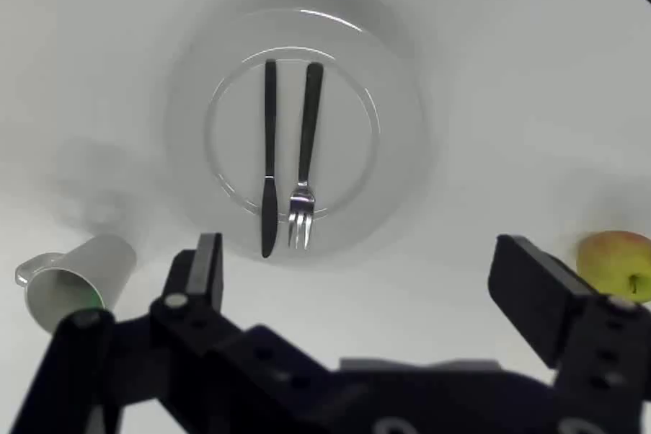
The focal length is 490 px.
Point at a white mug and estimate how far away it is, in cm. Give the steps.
Position in the image: (104, 264)
Opposite edges: (25, 302), (136, 257)
Apparent size = sqrt((136 - 25)**2 + (302 - 257)**2) = 120 px
Physical size ~ 12.4 cm
Distance from the camera = focal length * physical size / apparent size = 490 * 12.4 / 120 = 50.6 cm
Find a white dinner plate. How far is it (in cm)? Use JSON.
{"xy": [348, 136], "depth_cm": 49.2}
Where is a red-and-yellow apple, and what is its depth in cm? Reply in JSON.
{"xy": [621, 259], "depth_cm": 44.1}
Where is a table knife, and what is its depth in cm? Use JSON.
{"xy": [269, 156], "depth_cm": 50.7}
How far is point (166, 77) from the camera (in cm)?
51.1
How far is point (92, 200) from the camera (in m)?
0.57
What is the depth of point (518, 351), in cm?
54.6
